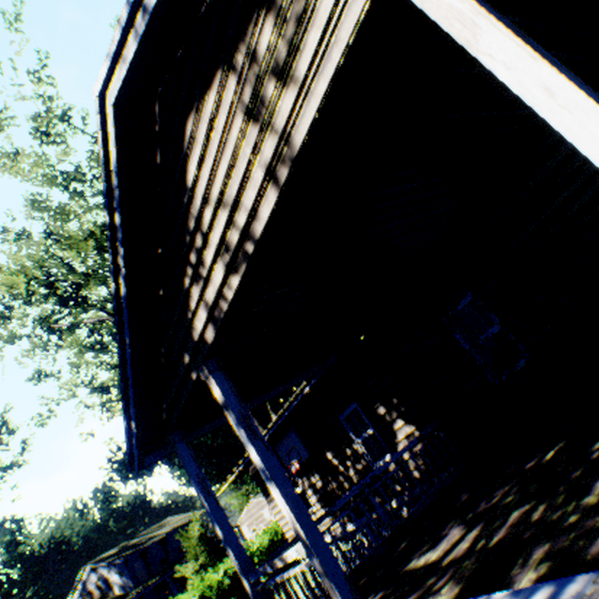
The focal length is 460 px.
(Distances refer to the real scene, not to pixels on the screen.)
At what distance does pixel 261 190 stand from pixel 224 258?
111cm

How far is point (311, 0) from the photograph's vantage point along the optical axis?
3.02 meters

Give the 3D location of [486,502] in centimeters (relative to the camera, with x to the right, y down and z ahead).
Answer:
(254, 273, 628)

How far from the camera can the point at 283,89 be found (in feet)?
11.5

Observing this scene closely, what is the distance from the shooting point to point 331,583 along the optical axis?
17.2 ft

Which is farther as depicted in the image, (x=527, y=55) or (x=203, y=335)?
(x=203, y=335)

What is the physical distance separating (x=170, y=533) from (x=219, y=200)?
58112 millimetres

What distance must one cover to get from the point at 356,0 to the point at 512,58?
114 cm

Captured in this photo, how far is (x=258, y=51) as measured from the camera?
3.58 m

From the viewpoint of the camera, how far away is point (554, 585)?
121 inches

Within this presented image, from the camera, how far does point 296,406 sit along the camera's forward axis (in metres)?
13.3

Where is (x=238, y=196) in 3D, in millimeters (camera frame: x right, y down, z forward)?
(-569, -986, 4407)

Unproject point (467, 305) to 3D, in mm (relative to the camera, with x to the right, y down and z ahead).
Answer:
(4763, 148, 12789)

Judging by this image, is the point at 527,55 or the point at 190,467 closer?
the point at 527,55

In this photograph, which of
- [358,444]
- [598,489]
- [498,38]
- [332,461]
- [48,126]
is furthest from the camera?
[48,126]

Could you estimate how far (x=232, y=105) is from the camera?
159 inches

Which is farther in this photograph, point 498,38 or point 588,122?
point 498,38

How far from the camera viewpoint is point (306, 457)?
1418cm

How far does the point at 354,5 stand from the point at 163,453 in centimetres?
762

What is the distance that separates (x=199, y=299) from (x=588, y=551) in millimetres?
4440

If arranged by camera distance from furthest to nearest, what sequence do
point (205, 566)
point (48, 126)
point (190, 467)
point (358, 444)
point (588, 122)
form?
1. point (205, 566)
2. point (48, 126)
3. point (358, 444)
4. point (190, 467)
5. point (588, 122)

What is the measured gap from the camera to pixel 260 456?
574 centimetres

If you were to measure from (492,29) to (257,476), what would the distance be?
18.0 meters
